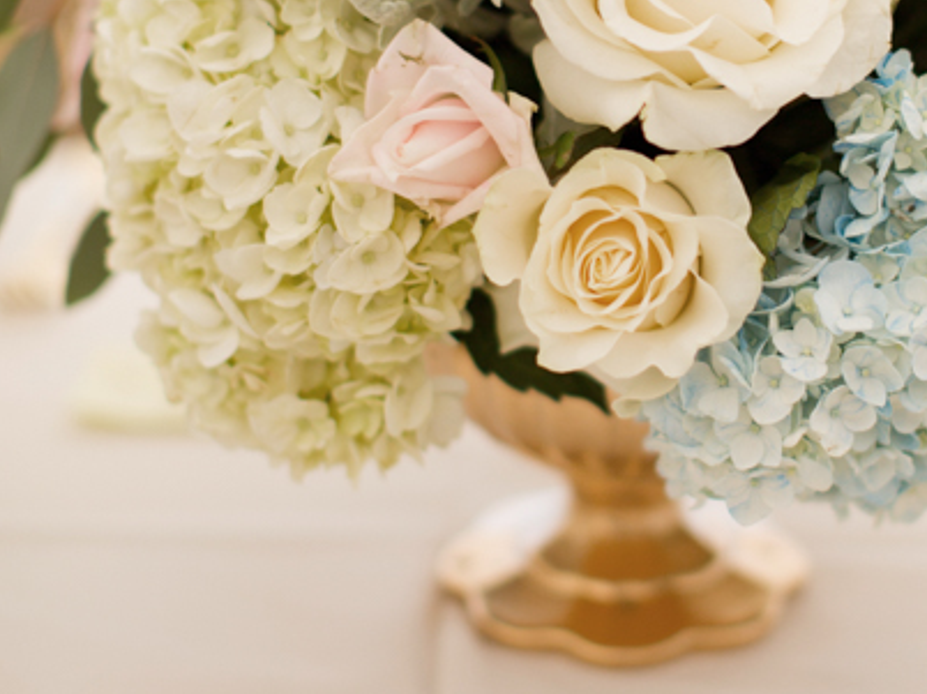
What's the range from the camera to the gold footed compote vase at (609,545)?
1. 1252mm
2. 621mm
2

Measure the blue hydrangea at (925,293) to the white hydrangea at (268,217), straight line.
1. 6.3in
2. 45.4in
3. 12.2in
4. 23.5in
1

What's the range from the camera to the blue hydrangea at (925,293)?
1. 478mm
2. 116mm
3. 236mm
1

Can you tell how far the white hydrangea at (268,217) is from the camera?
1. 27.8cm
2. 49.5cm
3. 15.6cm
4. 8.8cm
2

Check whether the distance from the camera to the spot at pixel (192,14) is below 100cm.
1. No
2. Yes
2

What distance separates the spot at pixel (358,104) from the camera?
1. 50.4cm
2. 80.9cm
1

